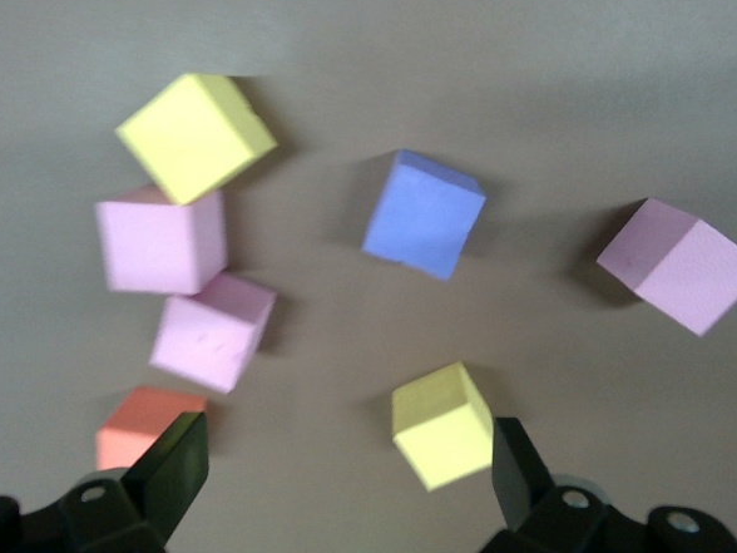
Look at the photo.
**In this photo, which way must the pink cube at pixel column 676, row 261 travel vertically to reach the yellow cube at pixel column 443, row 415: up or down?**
down

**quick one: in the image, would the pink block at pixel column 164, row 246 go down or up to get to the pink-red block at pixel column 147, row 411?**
down

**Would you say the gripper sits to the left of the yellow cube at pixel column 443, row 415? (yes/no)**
Yes.

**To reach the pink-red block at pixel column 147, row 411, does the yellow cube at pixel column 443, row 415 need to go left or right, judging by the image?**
left

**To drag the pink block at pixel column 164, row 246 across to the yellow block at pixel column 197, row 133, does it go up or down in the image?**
up

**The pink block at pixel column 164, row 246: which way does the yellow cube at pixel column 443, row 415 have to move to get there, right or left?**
left

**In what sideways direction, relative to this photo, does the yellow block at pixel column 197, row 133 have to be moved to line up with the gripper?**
right

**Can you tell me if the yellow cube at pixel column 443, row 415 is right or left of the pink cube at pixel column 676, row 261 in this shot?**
left

